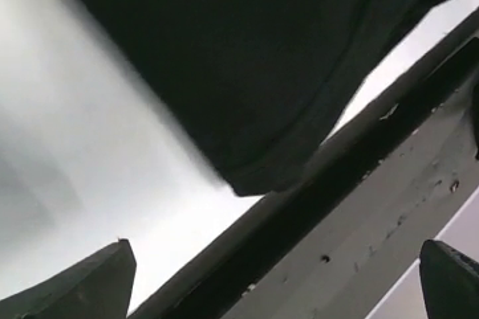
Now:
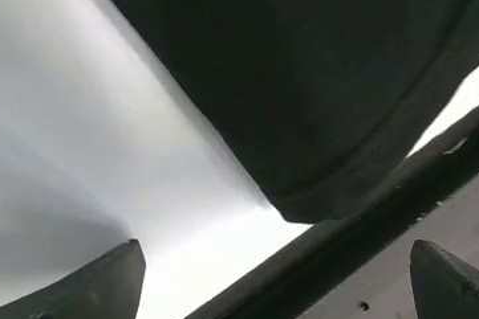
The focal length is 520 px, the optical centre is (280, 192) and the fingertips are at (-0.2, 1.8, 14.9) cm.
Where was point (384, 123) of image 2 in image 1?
[312, 103]
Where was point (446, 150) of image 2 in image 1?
[382, 115]
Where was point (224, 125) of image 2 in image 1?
[179, 109]
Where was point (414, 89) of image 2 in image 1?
[334, 73]
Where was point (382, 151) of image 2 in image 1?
[313, 127]
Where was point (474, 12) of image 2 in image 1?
[375, 7]
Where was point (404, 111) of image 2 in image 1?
[328, 92]
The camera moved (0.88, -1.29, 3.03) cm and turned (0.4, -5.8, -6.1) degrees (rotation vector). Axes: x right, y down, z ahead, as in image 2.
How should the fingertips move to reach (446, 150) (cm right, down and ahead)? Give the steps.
Same point in image 1: (382, 115)
Lens distortion: small
Corrected for the turn = (382, 115) rotated by (-0.4, 5.8, 6.1) degrees = (445, 131)
Shift in y = 131 - 150 = -19 px
Pixels from centre = 131 - 192 = -61 px
Depth = (focal length * move down - pixels from centre * move ahead) / shift = (520 * (-1.29) - (-61) * 3.03) / (-19) = (-670.8 - (-184.83)) / (-19) = -485.97 / (-19) = 25.6 cm
Right of the camera = (x - centre x) * depth / focal length = (446 - 280) * 25.6 / 520 = 8.2 cm
Down from the camera = (y - centre y) * depth / focal length = (150 - 192) * 25.6 / 520 = -2.1 cm
From the fingertips = (right, down, depth) - fingertips = (8.2, -2.1, 25.6) - (-0.2, 1.8, 14.9) = (8.4, -3.9, 10.7) cm
If I closed now, would that point be between the fingertips? no
